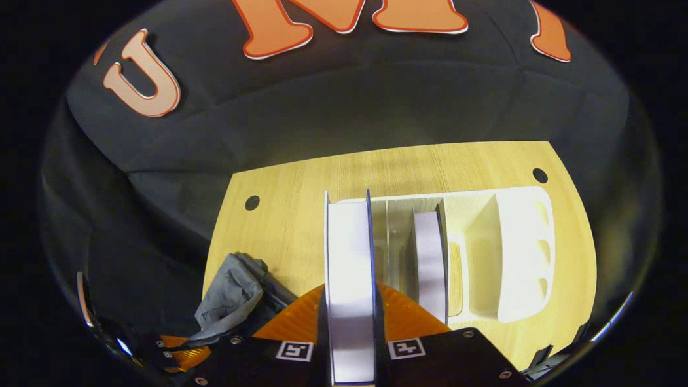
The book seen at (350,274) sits 12.6 cm from the camera.
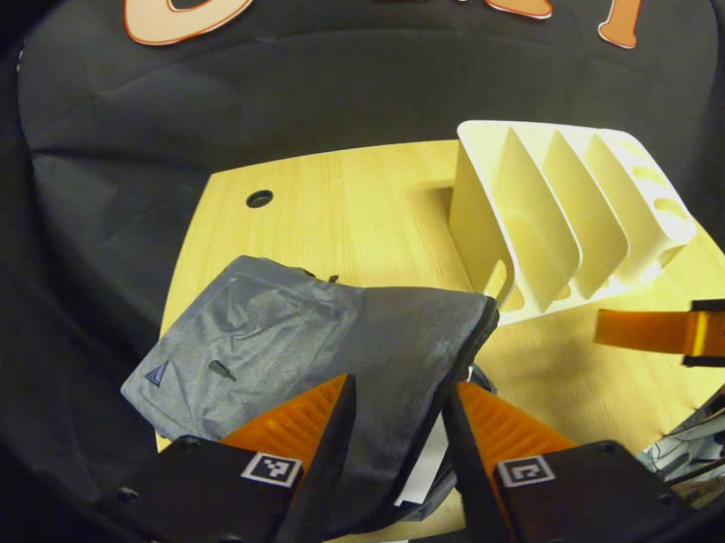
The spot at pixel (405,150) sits 29.4 cm from the camera.
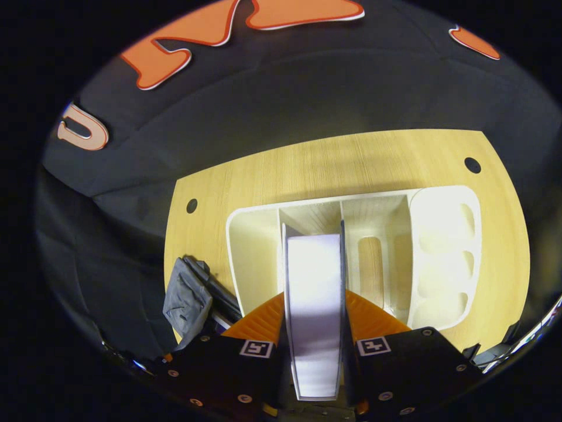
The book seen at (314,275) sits 11.2 cm from the camera.
